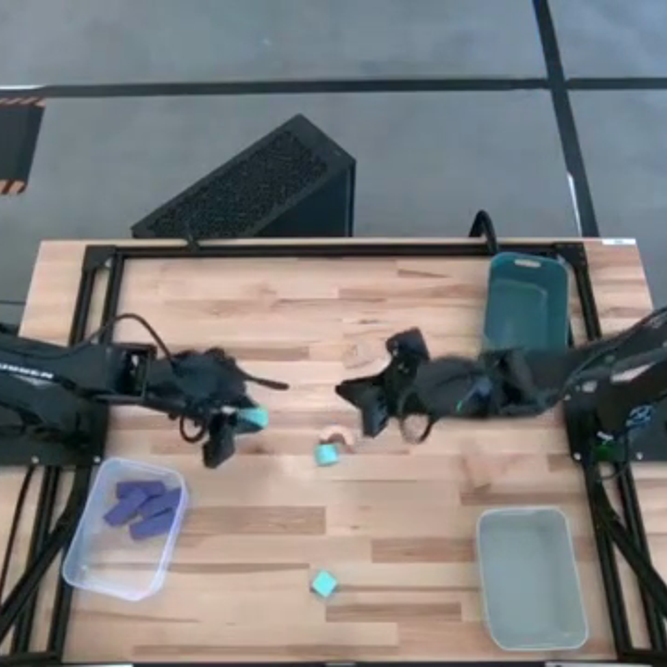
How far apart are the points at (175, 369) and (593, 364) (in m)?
0.496
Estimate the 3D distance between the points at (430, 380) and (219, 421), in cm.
34.3
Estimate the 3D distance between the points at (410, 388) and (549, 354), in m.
0.169
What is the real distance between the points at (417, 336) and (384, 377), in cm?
8.4
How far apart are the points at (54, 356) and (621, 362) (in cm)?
67.1
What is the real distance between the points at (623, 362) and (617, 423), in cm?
26.6
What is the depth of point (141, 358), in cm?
77.1
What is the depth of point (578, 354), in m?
0.678
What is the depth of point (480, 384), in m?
0.656
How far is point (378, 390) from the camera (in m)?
0.708
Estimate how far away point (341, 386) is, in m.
0.796
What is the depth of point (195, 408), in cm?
83.2
